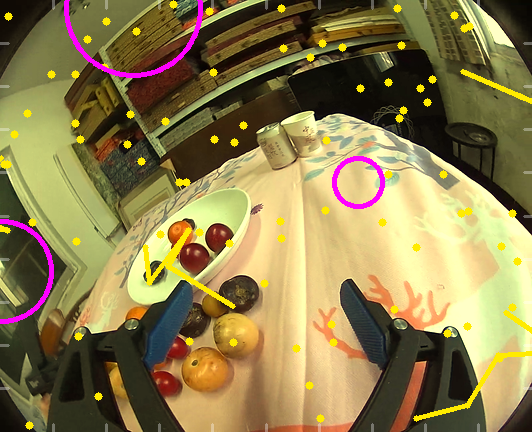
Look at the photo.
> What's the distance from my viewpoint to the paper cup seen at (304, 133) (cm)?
36.3cm
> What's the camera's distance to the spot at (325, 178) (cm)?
29.4cm
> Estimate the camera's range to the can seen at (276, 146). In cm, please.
39.0cm
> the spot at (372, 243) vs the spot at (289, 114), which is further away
the spot at (289, 114)
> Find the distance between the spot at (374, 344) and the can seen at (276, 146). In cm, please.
38.7cm
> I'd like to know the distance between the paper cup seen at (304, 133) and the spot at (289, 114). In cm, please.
79.1cm
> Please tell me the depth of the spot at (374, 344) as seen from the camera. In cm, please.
6.6cm
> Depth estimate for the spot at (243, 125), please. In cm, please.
105.6cm
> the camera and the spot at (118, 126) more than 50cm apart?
yes
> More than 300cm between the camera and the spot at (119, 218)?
no
